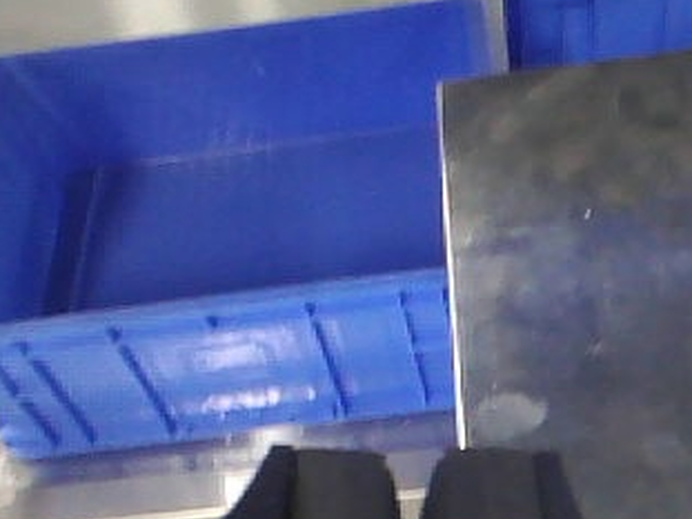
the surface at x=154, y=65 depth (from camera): 102 centimeters
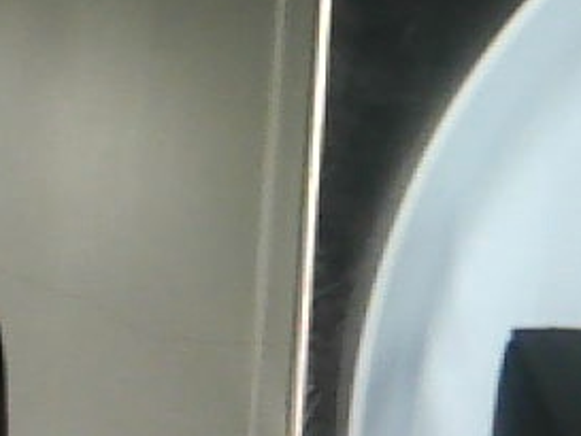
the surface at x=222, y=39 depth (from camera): 103 centimeters
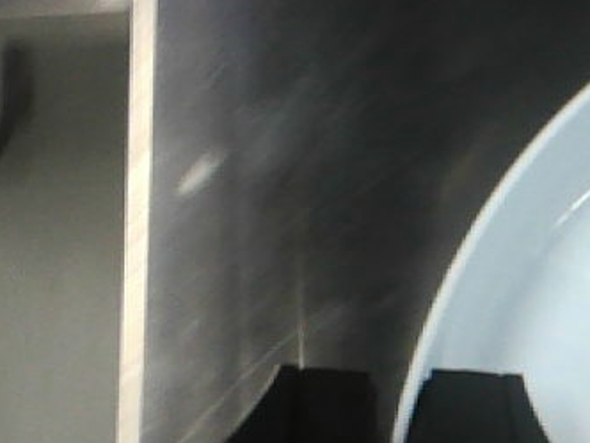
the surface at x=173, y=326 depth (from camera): 19 centimeters
